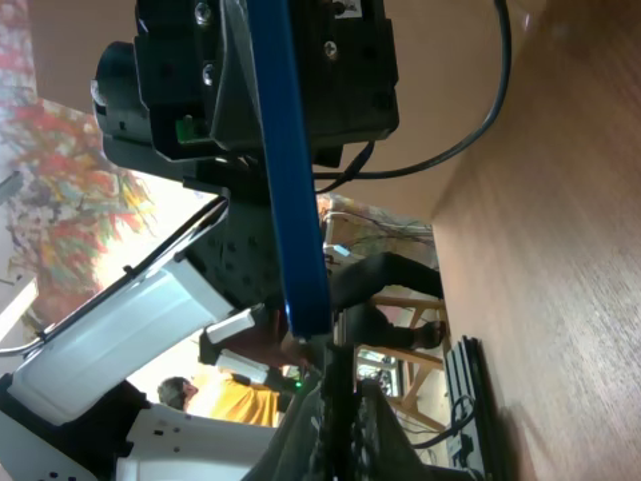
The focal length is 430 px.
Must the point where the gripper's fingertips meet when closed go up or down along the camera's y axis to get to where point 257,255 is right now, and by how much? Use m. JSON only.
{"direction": "up", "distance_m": 0.026}

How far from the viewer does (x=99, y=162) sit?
275.8 centimetres

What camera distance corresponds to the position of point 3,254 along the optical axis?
322.9cm

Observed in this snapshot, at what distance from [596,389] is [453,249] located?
1.282 feet

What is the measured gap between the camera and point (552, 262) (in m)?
0.448

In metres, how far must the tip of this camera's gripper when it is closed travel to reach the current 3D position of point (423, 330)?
1.873

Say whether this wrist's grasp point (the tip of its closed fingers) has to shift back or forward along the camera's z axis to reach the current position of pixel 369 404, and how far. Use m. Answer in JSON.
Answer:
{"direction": "back", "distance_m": 0.017}

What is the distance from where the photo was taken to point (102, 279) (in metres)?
3.297

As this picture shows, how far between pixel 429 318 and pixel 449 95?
148.4 cm

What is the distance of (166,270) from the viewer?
10.69 inches

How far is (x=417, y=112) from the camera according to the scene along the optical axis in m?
0.735

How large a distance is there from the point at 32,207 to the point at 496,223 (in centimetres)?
323.4

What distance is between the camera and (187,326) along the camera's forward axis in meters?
0.287

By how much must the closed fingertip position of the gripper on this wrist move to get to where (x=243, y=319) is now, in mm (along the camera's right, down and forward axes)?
(-54, 16, 184)

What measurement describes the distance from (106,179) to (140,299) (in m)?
2.856

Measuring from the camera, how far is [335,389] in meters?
0.083

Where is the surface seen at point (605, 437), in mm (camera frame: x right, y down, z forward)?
(225, 155, 324)

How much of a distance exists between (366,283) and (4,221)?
271.2 centimetres

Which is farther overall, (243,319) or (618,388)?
(618,388)

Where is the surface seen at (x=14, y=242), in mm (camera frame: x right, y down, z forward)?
(-2137, 14, 3166)

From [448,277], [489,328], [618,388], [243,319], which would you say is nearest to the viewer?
[243,319]

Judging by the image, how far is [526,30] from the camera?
0.638 m

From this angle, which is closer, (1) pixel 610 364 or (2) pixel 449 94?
(1) pixel 610 364

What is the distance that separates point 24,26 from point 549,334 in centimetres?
291.0

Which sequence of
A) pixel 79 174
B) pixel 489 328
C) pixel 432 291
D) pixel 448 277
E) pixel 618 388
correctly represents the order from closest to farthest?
pixel 618 388
pixel 489 328
pixel 448 277
pixel 432 291
pixel 79 174

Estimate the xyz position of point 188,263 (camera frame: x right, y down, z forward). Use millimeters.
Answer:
(-78, 14, 266)

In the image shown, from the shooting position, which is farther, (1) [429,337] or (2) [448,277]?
(1) [429,337]
